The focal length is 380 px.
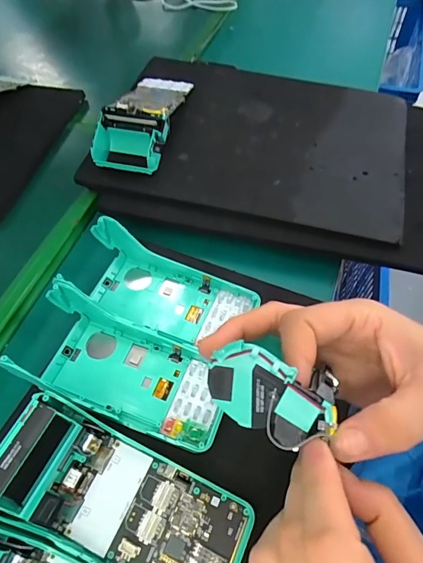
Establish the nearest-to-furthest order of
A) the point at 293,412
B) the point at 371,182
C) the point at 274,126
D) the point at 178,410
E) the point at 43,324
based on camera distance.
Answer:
1. the point at 293,412
2. the point at 178,410
3. the point at 43,324
4. the point at 371,182
5. the point at 274,126

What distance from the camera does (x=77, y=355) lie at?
336 millimetres

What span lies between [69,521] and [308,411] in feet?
0.658

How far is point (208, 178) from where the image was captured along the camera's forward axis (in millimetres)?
408

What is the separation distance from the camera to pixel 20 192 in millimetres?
539

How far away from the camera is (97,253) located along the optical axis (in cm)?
41.4

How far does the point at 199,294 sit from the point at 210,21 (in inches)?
23.61

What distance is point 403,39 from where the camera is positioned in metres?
1.613

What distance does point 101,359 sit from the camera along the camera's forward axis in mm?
334

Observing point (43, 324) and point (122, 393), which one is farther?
point (43, 324)

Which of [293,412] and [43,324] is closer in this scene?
[293,412]

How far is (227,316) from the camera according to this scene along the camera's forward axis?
0.355m

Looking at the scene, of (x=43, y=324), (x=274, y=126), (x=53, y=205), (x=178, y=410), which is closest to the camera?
(x=178, y=410)

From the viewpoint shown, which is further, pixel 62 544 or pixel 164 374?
pixel 164 374

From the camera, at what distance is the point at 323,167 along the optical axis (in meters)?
0.423

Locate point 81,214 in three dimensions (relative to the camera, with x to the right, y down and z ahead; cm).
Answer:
(-14.1, -7.3, 41.9)

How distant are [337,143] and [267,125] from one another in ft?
0.276

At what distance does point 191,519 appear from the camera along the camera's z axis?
262mm

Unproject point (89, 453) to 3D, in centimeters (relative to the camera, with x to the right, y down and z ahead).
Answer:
(-8.6, 12.1, 26.8)

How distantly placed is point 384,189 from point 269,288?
6.55 inches

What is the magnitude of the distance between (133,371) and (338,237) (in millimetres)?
232

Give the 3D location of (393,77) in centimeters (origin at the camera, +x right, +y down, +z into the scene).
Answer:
(67.1, -75.3, 142.6)

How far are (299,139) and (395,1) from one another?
1630 millimetres
